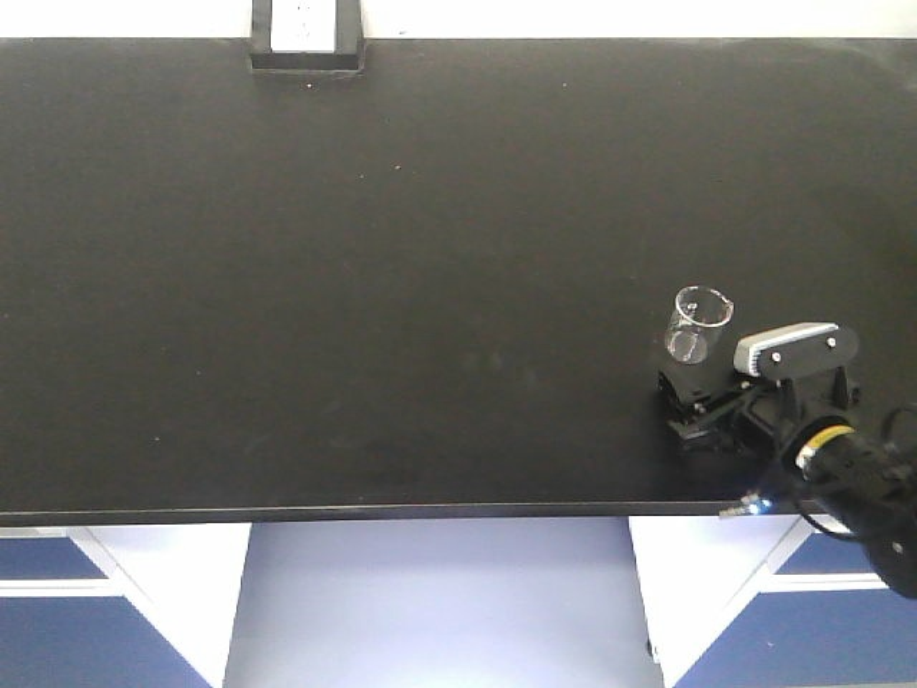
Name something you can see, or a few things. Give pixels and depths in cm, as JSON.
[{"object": "small clear glass beaker", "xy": [698, 310], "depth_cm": 64.8}]
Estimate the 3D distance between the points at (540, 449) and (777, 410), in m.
0.186
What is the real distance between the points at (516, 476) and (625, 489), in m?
0.088
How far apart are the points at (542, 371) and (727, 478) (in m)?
0.179
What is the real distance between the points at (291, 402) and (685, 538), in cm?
65.7
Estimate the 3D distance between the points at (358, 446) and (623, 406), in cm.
23.3
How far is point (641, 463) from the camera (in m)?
0.585
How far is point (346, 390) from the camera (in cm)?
63.1
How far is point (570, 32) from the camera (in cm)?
104.7
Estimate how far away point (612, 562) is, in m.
1.333
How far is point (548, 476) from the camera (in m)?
0.574
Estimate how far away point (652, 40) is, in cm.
104.9
